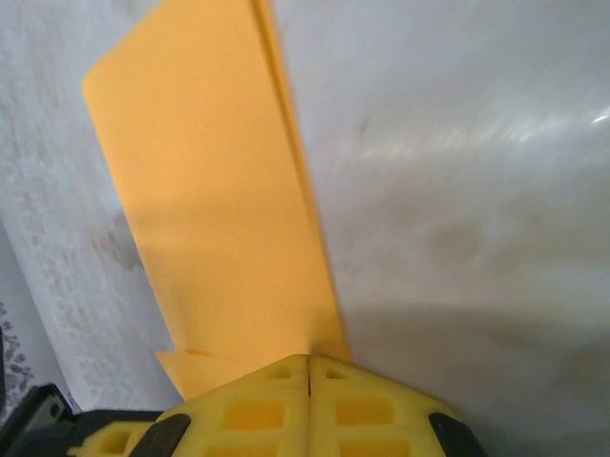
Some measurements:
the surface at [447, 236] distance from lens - 5.8 centimeters
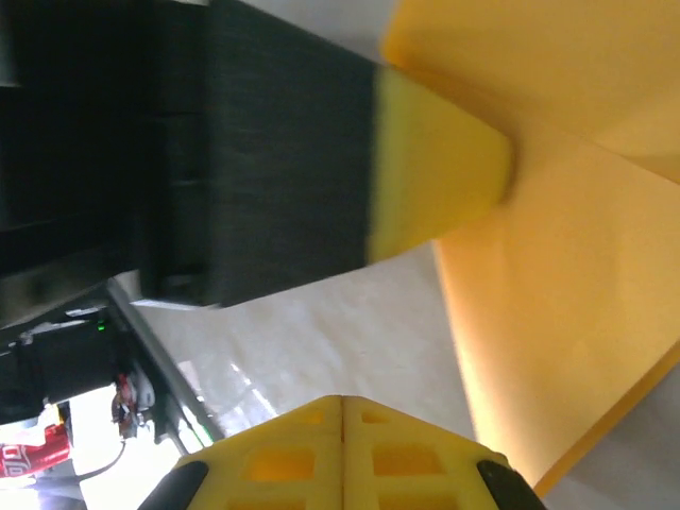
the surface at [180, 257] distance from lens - 9.2 centimeters
